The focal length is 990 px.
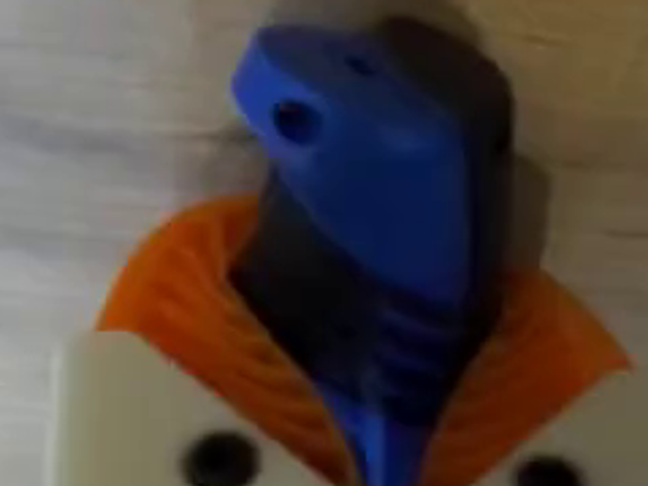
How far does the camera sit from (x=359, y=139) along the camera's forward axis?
162 mm

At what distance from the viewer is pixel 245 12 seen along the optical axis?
17.2 centimetres

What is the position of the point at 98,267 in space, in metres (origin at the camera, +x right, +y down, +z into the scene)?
(-0.045, 0.005, 0.204)

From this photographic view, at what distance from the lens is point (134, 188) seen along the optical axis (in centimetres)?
19.3

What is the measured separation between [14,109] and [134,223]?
0.103 ft

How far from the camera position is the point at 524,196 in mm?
195

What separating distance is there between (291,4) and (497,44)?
0.037 meters

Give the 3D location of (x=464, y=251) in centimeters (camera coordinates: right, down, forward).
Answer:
(2.4, 0.1, 16.7)

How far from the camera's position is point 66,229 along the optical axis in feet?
0.652

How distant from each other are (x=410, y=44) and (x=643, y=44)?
4.3cm

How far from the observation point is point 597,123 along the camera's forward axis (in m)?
0.186

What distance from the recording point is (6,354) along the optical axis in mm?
218

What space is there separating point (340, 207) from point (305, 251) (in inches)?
0.41

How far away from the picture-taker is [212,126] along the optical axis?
0.185m

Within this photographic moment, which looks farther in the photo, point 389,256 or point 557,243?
point 557,243

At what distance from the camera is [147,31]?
174 millimetres

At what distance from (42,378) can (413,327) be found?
9.5 cm

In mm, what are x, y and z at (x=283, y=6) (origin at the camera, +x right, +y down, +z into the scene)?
(-7, -41, 172)

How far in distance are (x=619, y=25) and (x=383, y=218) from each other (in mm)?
56

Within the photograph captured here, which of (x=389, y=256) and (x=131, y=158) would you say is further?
(x=131, y=158)
